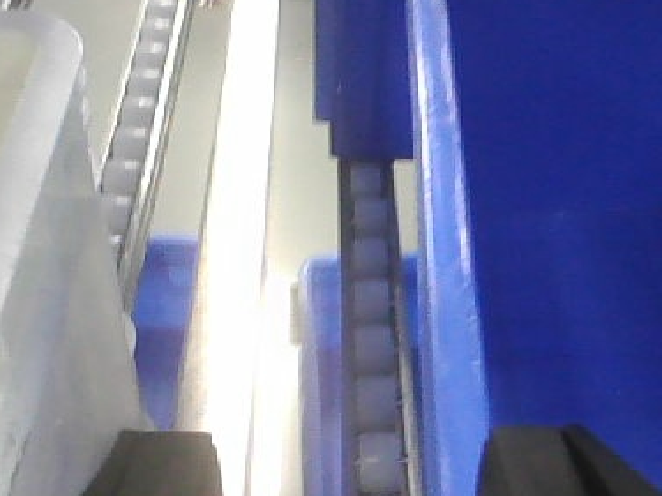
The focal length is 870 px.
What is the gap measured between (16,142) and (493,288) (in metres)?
0.327

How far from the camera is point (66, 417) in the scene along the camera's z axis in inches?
11.29

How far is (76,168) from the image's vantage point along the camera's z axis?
270mm

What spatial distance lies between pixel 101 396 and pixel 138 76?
0.372m

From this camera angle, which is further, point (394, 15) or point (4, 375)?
point (394, 15)

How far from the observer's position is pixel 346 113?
58.4 cm

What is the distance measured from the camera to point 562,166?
20.52 inches

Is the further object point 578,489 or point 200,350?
point 200,350

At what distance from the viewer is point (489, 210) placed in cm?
54.3

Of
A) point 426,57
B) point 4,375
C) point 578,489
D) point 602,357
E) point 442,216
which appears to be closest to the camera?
point 578,489

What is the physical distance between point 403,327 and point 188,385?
5.62 inches

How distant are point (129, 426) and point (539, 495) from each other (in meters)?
0.323

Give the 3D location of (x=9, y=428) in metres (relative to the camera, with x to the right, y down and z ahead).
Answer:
(-0.081, 0.045, 0.221)

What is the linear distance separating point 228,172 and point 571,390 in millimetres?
247

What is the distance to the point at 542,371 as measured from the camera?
46.7 centimetres

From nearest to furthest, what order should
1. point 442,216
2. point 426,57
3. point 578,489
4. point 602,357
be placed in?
point 578,489
point 442,216
point 426,57
point 602,357

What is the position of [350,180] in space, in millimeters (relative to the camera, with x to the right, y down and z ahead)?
(14, -48, 622)

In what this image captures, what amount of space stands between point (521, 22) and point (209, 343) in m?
0.234

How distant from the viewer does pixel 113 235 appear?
53.9 cm

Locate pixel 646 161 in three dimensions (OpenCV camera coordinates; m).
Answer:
(0.190, -0.052, 0.520)

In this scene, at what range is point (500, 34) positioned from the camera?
459mm

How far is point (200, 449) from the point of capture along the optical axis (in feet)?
0.367
